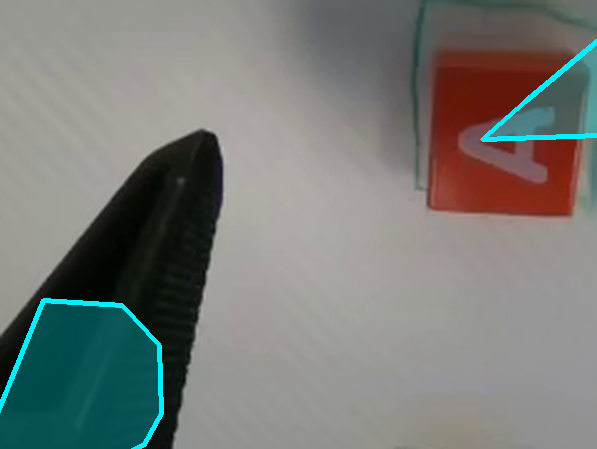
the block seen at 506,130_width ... 2.9 cm
